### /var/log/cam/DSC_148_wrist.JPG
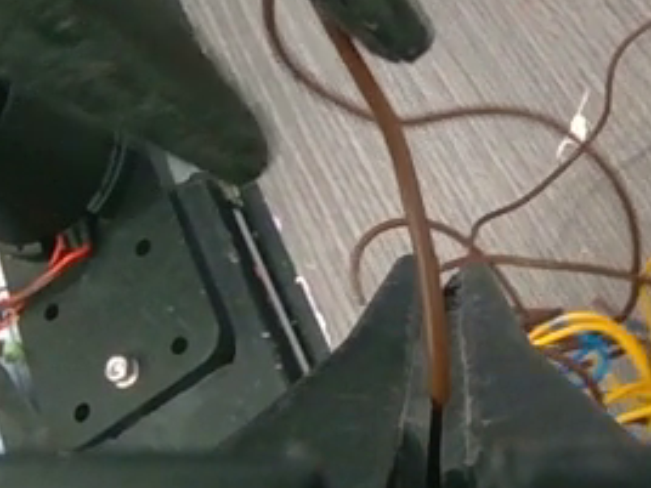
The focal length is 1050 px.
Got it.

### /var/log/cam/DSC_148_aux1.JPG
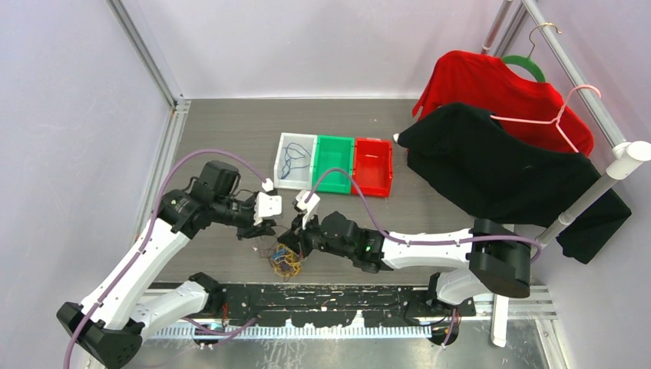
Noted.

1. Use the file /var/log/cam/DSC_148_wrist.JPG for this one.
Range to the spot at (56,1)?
Approximately 4 inches
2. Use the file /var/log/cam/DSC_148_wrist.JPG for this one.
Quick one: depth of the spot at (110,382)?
Approximately 14 inches
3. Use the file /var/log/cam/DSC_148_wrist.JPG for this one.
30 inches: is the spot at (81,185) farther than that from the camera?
No
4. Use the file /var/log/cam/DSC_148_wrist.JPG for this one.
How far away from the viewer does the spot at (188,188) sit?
Approximately 15 inches
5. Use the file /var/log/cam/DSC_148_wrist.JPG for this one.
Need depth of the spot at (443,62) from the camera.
Approximately 14 inches
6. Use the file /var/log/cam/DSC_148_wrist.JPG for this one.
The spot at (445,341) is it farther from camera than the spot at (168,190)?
No
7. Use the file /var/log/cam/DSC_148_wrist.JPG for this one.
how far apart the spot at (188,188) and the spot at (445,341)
Approximately 11 inches
